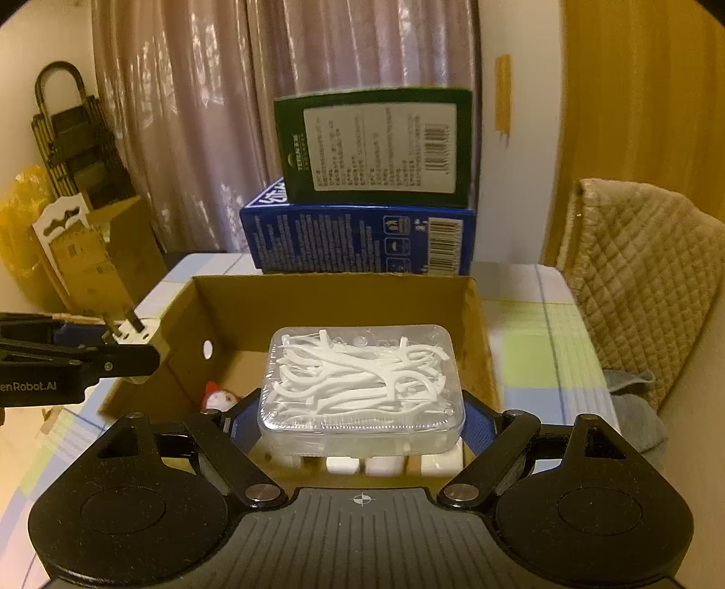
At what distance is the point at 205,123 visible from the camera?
1.255m

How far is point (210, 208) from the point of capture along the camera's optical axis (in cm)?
156.4

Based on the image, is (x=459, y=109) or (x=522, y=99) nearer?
(x=459, y=109)

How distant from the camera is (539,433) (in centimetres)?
8.1

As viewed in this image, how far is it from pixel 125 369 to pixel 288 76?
134.0 centimetres

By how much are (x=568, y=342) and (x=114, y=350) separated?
511 mm

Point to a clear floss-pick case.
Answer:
(362, 385)

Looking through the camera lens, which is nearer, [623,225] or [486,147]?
[623,225]

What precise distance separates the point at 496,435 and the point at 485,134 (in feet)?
3.929

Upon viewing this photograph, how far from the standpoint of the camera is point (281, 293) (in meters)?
0.382

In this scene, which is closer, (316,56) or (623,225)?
(623,225)

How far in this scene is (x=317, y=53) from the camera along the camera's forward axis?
1039mm

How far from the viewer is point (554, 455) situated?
80 mm

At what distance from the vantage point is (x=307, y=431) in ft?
0.357

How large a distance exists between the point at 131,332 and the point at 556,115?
0.626 metres

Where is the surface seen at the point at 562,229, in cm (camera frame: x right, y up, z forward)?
(35.5, 15.0, 51.4)

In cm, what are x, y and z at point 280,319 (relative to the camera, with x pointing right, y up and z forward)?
(-9.9, -0.7, 40.9)

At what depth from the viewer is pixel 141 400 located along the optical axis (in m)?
0.286
